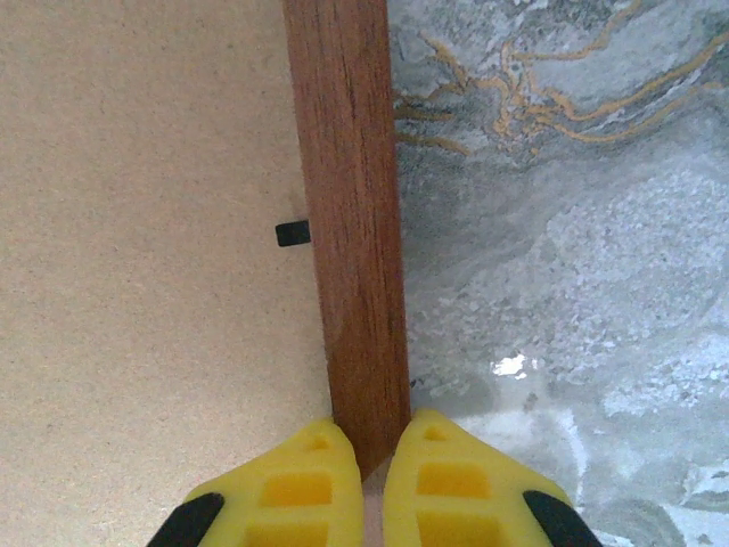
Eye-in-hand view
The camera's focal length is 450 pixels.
Nearer to camera: the spot at (698, 430), or the spot at (515, 70)?
spot at (515, 70)
How far is the spot at (525, 241) located from the spot at (573, 487), in millimeters? Just the number.
64
What distance separates the spot at (573, 487) from the camera, in millimeters? Just the number.
107
is the spot at (466, 366) closer than 180 millimeters to the camera
Yes or no?
yes
From the camera, how far is the spot at (525, 241), in millimeters? Just the number.
88
Give me the direct distance from the spot at (213, 296) to the spot at (448, 350). Answer in millimeters. Just the number.
54
Could you estimate how far the spot at (448, 350) is from the camera, in millimeters? Just the number.
97
How much distance separates the camera from the spot at (213, 296), in millimeters? Just the number.
100
